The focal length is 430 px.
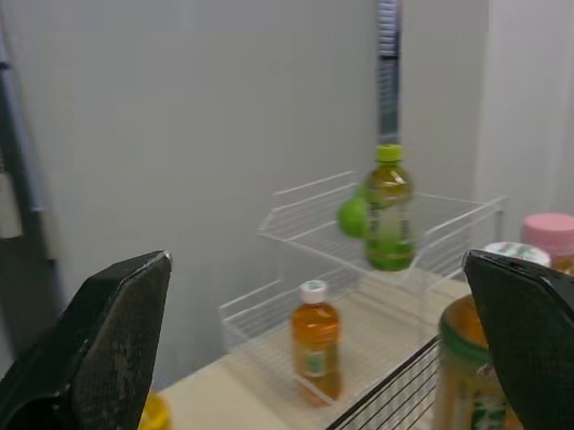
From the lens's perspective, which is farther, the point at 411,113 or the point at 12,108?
the point at 411,113

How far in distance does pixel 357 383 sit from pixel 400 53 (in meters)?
0.771

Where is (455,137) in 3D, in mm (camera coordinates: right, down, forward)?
(362, -166, 914)

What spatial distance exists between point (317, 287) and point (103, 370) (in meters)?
0.455

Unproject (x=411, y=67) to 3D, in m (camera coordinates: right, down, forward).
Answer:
(0.278, -0.331, 0.956)

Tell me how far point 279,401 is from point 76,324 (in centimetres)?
52.4

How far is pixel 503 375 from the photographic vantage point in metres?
0.086

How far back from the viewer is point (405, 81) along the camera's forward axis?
97.4cm

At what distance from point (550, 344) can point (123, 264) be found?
81 millimetres

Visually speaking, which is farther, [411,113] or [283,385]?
[411,113]

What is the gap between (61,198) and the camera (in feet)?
1.897

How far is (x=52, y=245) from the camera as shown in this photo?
0.569 metres

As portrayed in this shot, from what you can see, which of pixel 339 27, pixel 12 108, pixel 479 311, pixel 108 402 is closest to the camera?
pixel 108 402

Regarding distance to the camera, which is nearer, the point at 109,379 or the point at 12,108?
the point at 109,379

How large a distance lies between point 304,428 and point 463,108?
706mm

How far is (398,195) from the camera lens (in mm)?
495

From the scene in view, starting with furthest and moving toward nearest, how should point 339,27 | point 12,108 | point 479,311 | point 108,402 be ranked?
point 339,27 → point 12,108 → point 479,311 → point 108,402

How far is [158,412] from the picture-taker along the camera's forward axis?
370mm

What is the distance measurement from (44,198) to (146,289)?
55.5cm

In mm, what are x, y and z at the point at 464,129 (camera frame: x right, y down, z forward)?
(372, -180, 894)

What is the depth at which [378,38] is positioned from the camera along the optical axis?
97.6 cm

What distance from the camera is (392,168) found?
0.498m

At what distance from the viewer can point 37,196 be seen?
0.540 meters
